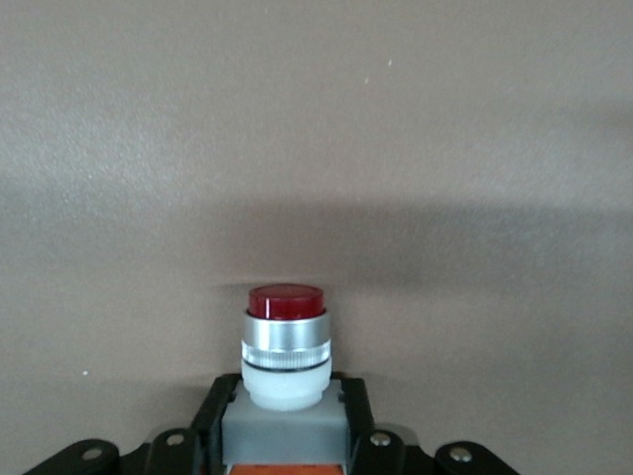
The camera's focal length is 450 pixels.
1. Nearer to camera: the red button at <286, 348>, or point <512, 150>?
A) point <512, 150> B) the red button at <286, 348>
B)
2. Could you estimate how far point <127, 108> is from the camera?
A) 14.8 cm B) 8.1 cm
A)
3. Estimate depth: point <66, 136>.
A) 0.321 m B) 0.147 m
B)
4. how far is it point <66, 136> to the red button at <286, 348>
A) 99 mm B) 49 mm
A)
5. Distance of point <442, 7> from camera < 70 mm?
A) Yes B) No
B)
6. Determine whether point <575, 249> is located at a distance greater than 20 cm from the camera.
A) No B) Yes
A)
